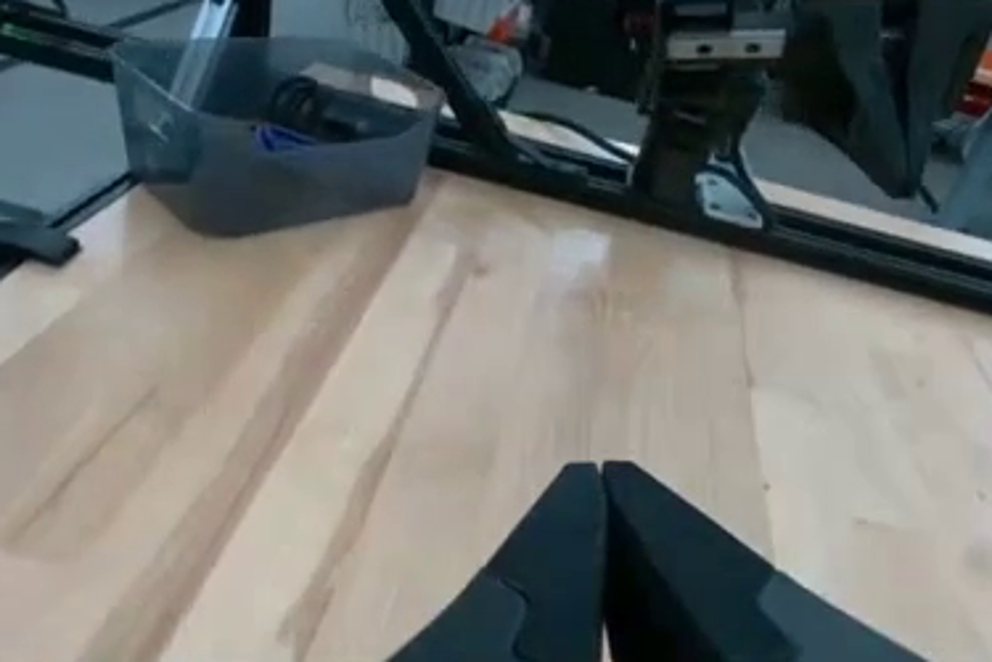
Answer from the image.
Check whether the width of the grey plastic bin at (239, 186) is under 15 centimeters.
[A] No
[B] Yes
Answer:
[A]
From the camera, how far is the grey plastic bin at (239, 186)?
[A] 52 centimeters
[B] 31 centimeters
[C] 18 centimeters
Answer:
[A]
